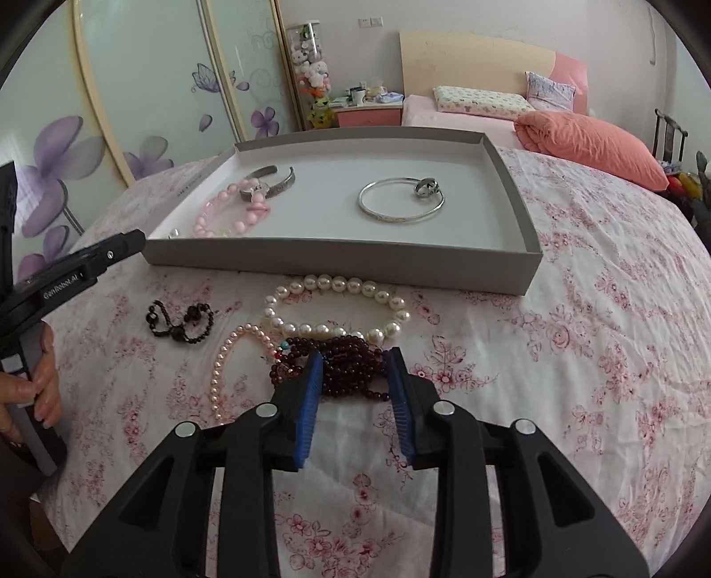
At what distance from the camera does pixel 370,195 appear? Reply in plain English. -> The z-distance from the camera to pixel 370,195 is 236 mm.
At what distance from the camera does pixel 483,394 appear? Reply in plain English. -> The z-distance from the camera to pixel 483,394 is 116 mm.
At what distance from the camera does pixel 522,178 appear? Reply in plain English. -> The z-distance from the camera to pixel 522,178 is 243 mm.
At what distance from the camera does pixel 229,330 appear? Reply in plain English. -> The z-distance from the camera to pixel 229,330 is 161 mm.
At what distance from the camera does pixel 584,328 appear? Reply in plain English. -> The z-distance from the camera to pixel 584,328 is 125 mm.
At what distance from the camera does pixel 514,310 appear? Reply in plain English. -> The z-distance from the camera to pixel 514,310 is 143 mm.
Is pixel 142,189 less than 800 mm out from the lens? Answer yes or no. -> yes
